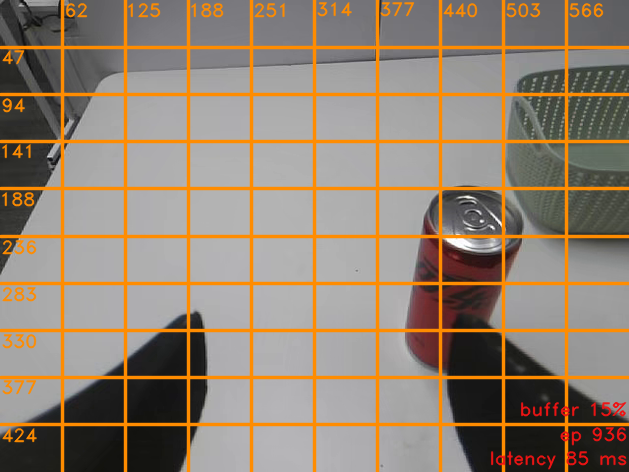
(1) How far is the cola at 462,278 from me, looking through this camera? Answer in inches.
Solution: roughly 10.9 inches
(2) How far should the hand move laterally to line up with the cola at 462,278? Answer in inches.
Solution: right by 3.2 inches
